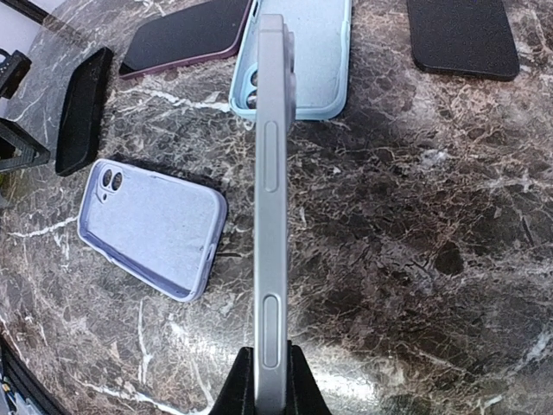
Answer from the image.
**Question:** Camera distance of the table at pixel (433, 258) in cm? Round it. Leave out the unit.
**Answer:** 13

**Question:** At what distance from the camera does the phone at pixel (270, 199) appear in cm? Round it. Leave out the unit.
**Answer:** 7

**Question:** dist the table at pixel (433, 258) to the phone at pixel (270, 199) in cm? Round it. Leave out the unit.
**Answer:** 11

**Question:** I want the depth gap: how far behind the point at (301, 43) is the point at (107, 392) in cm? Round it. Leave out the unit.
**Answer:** 3

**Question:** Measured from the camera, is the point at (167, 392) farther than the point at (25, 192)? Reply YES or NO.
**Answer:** NO

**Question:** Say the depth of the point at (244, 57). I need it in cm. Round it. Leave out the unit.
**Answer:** 19

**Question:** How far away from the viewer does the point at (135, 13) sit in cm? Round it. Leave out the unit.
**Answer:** 29

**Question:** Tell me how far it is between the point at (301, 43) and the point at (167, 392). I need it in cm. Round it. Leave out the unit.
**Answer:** 27

